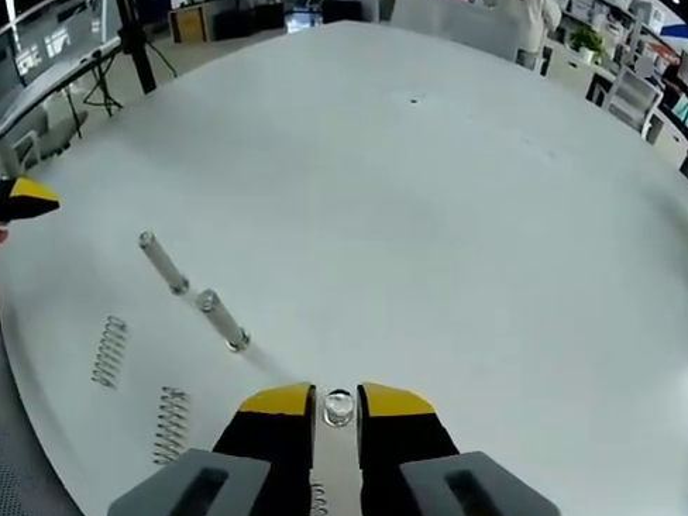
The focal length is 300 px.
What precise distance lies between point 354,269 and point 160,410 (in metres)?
0.168

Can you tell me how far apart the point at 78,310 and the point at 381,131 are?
1.218ft

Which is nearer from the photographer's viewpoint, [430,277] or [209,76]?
[430,277]

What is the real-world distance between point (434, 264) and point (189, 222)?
21.1cm

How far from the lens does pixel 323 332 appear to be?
0.186m

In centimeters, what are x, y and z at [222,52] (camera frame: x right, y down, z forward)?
(-146.2, -254.5, 282.9)

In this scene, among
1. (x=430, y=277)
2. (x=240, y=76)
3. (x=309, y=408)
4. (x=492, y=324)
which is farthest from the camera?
(x=240, y=76)

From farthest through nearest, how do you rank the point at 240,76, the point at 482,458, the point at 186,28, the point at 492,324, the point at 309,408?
the point at 186,28
the point at 240,76
the point at 492,324
the point at 309,408
the point at 482,458

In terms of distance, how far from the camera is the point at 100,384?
0.148 meters

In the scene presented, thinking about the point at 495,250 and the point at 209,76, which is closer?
the point at 495,250

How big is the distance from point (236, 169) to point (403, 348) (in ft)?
0.768

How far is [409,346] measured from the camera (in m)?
0.182

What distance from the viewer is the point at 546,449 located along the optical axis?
134 mm

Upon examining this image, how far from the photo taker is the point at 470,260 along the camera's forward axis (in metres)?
0.224

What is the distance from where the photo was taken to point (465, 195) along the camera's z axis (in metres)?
0.270

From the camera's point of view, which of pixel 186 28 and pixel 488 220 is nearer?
pixel 488 220

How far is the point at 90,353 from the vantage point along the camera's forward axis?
0.527 feet

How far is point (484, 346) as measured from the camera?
18.1 centimetres

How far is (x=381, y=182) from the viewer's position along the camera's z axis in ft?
0.902

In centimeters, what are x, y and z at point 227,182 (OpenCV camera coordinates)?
(-11.4, -7.5, 27.2)

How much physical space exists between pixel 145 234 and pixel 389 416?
0.171 metres

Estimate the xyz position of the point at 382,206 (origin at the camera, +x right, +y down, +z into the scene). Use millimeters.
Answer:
(34, -45, 255)

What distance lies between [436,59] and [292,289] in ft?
2.143
